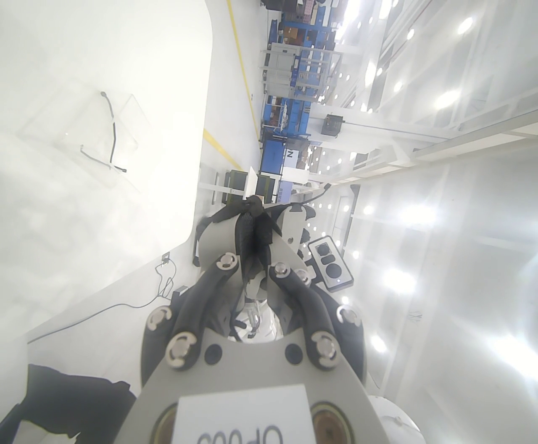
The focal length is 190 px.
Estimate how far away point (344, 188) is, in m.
6.445
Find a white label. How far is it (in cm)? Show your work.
Location: (275, 415)
Opposite edges: (176, 414), (310, 414)
Span in the image = 310 − 176 = 134 px
Real span ≈ 3.5 cm
Depth = focal length × real span / span in the image = 190 × 3.5 / 134 = 5.0 cm
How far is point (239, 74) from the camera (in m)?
2.804
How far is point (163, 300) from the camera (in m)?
1.879
